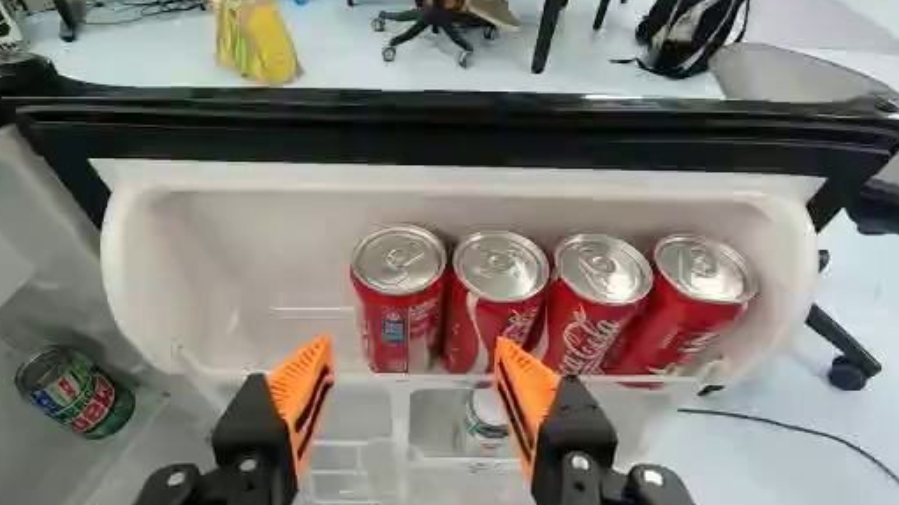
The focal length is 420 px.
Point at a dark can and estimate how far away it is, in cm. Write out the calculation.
Location: (62, 379)
Edges: (33, 357), (120, 429)
Size in the image = √((120 − 33)² + (429 − 357)²) = 113 px
Physical size ≈ 12.0 cm
Depth = focal length × physical size ÷ size in the image = 420 × 12.0 ÷ 113 = 44.6 cm
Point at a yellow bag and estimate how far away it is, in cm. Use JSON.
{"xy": [252, 39], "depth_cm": 180.8}
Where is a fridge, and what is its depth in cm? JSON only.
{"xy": [168, 233], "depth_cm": 24.5}
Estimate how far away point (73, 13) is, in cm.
241.4
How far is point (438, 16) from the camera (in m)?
2.201
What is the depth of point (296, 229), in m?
0.265
